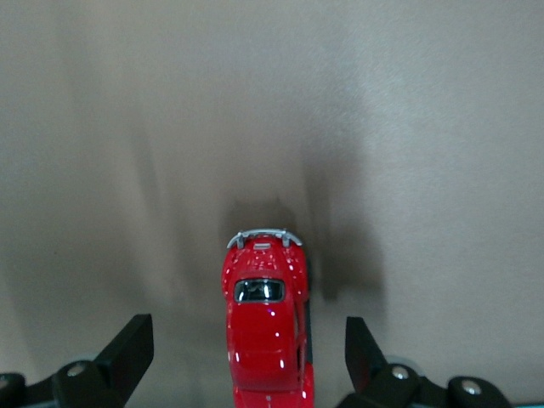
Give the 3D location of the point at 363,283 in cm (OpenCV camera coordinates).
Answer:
(4.9, 4.3, 17.9)

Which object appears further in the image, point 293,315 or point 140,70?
point 140,70

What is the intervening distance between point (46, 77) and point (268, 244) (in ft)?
0.502

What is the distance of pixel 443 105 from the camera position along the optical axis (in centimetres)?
15.7

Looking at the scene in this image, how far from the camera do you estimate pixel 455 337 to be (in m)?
0.177

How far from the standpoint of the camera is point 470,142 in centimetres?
15.8

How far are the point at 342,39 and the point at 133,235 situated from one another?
0.507ft

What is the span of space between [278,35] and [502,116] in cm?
11.4

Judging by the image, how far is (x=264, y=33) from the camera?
0.529 ft

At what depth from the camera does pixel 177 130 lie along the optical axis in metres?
0.176

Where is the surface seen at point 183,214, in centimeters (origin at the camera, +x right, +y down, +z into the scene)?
(-5.1, 0.5, 18.5)

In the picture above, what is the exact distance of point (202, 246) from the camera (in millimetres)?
187

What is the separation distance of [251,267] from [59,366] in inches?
6.43

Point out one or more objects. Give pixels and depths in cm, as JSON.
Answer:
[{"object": "toy", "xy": [267, 323], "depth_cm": 14.8}]

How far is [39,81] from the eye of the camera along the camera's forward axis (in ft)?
0.592

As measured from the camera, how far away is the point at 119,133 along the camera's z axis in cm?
18.0

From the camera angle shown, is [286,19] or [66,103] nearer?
[286,19]

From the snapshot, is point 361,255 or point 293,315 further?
point 361,255
